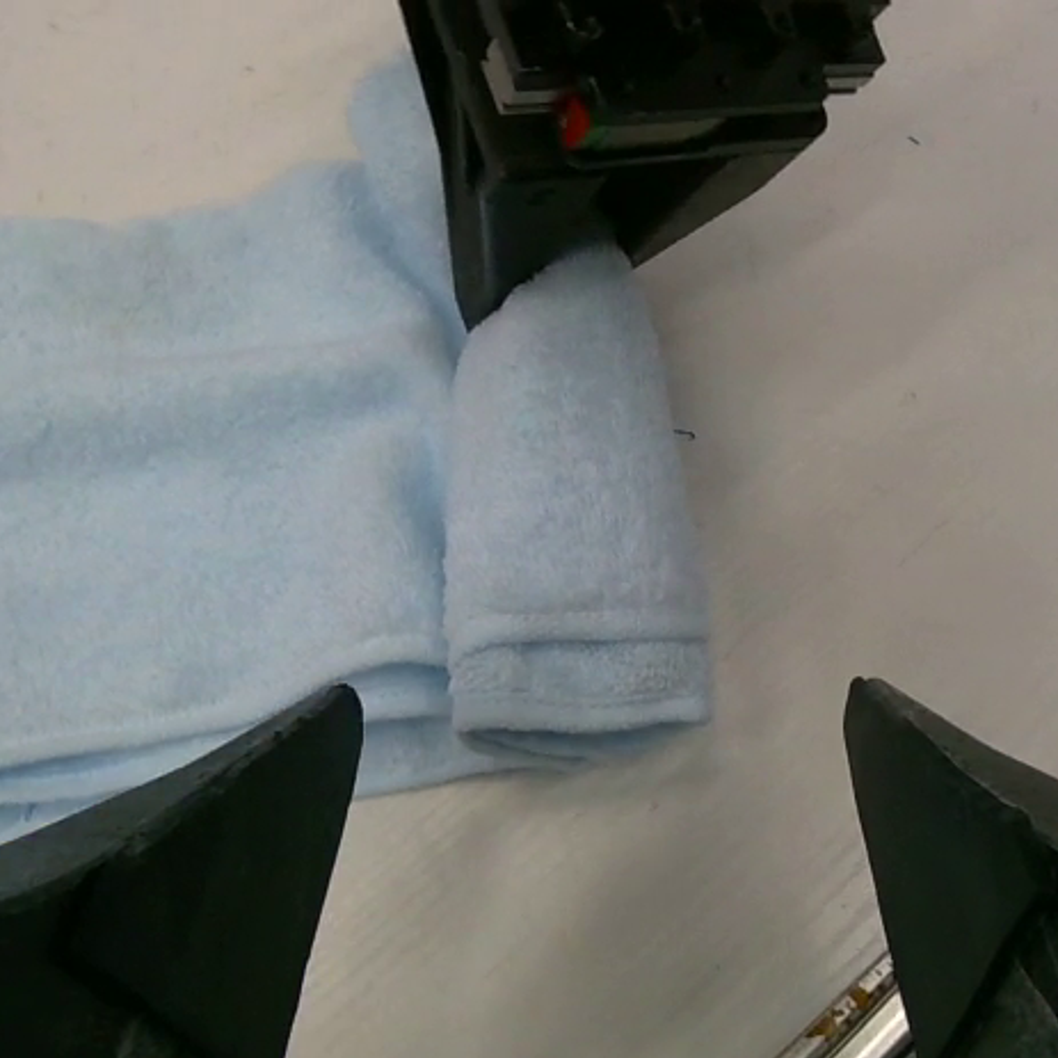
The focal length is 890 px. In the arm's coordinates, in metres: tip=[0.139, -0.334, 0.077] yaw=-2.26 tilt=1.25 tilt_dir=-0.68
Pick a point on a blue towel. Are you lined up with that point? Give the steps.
Blue towel: pixel (231, 474)
Where the gripper would land if lowered straight down: (630, 773)
Gap right in the image ~ -0.104 m
Gap up in the image ~ 0.075 m
Image right, in the arm's axes = (cos(yaw), sin(yaw)) = (cos(-2.26), sin(-2.26)) = (-0.636, -0.772)
Image up, in the arm's axes = (-sin(yaw), cos(yaw)) = (0.772, -0.636)
Move = gap right * image right + gap up * image up = -0.104 * (-0.636, -0.772) + 0.075 * (0.772, -0.636) = (0.124, 0.033) m
Goal = tip + move = (0.139, -0.334) + (0.124, 0.033) = (0.263, -0.301) m
Length of the move = sqrt(0.124**2 + 0.033**2) = 0.128 m
Lined up (within 0.02 m)? 0.128 >= 0.02, so no
